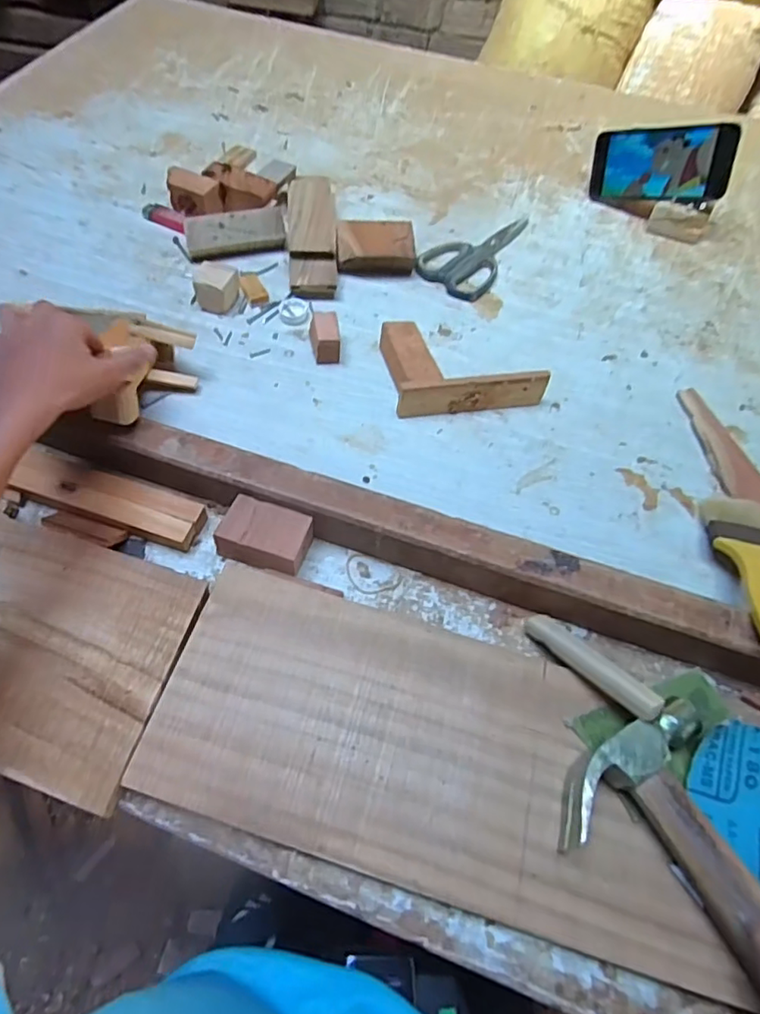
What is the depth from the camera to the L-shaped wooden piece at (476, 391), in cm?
56.8
